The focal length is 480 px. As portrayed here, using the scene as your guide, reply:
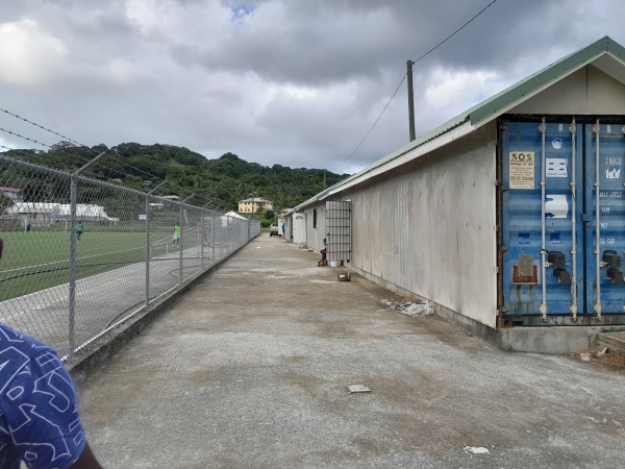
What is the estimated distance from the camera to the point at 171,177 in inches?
754

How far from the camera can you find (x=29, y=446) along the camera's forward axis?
103 centimetres

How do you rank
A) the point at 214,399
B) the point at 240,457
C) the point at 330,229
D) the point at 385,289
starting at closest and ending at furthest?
the point at 240,457, the point at 214,399, the point at 385,289, the point at 330,229

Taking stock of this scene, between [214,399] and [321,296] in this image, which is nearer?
[214,399]

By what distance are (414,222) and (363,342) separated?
11.7ft

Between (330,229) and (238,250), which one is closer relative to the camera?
(330,229)

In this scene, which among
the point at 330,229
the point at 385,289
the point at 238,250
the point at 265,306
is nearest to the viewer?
the point at 265,306

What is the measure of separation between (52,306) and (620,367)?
8080 millimetres

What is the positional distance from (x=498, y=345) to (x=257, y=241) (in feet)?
114

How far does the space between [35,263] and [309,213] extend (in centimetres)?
2244

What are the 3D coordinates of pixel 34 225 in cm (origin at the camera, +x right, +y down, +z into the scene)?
(-234, -7, 403)

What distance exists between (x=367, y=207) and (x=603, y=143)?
7438mm

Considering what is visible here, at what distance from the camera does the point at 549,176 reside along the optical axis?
6109mm

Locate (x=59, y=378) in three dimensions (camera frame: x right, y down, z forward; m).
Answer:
(-0.58, 0.33, 1.10)

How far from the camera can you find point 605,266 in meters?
6.08

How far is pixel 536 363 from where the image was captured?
546 cm

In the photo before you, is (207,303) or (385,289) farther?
(385,289)

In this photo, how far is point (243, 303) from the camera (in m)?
9.11

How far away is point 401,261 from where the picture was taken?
10039 millimetres

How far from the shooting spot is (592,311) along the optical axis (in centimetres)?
605

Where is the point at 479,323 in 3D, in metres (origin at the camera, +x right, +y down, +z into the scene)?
(2.27, 1.21, 6.49)

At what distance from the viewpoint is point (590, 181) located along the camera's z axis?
6.12 m

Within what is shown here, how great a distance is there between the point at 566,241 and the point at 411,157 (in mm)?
2877
